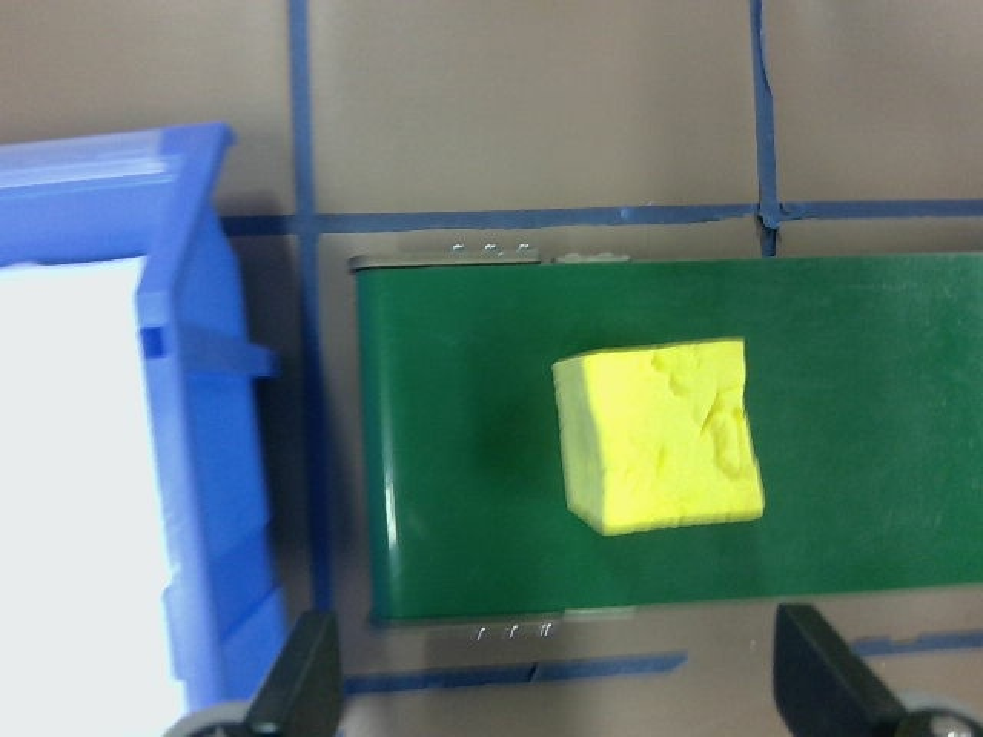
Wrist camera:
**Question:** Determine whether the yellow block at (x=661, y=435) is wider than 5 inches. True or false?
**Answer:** False

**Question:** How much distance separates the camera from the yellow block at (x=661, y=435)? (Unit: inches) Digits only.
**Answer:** 10.1

